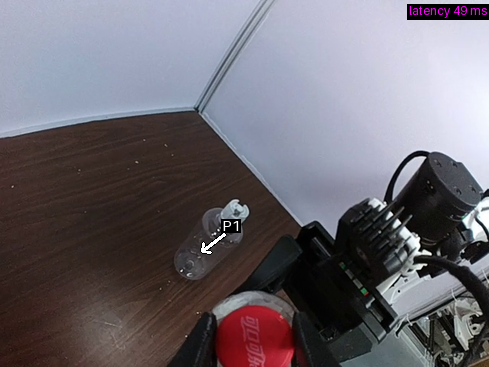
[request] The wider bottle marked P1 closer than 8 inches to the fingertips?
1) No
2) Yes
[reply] 1
